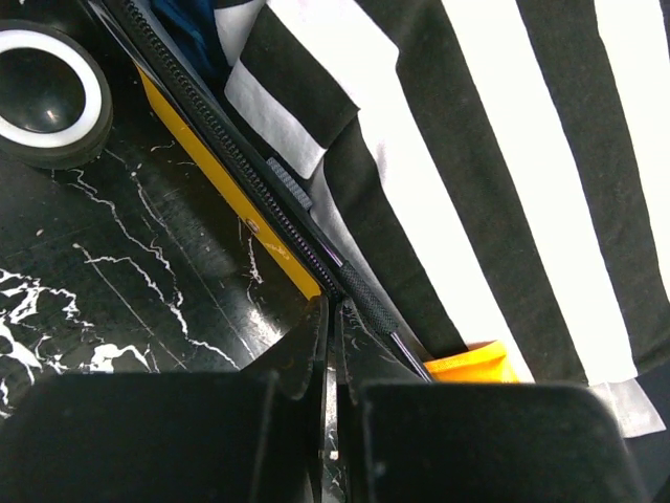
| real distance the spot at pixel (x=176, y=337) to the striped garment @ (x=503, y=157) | 7.4 in |
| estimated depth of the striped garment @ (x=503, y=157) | 5.2 in |
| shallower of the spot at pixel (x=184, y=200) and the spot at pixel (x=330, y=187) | The spot at pixel (x=330, y=187) |
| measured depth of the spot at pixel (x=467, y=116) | 5.0 in |
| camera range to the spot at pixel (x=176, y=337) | 9.0 in |
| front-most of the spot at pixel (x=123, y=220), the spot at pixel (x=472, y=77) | The spot at pixel (x=472, y=77) |
